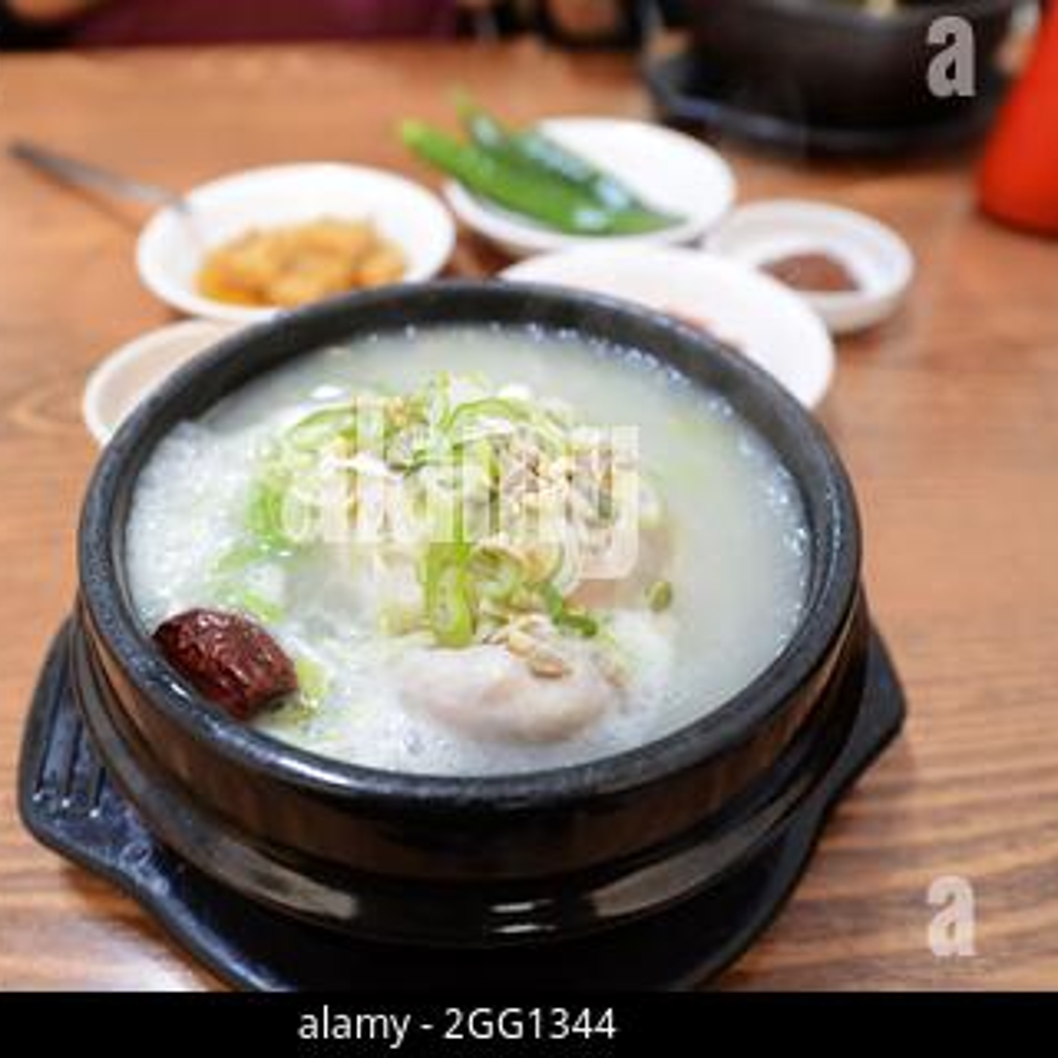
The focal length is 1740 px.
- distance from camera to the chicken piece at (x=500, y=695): 36cm
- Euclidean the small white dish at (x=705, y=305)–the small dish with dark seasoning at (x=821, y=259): 5cm
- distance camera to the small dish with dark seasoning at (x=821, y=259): 60cm
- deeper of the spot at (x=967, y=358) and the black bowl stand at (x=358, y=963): The spot at (x=967, y=358)
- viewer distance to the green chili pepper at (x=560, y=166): 65cm
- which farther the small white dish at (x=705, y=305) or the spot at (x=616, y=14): The spot at (x=616, y=14)
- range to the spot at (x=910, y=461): 53cm
